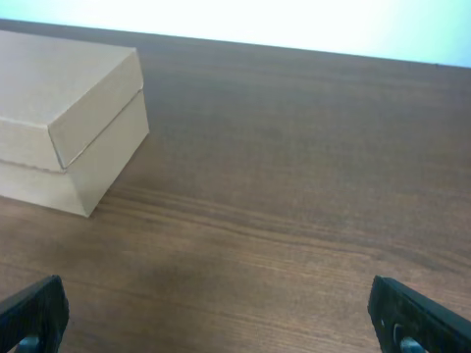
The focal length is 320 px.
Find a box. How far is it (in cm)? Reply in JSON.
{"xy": [28, 119], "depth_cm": 21.8}
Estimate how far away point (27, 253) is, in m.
0.256
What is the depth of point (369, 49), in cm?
54.5
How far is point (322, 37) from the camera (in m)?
0.547
